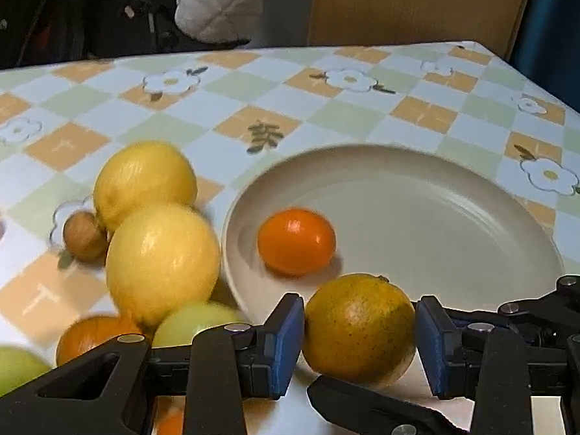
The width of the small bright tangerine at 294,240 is 4 cm.
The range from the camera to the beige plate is 32 cm.
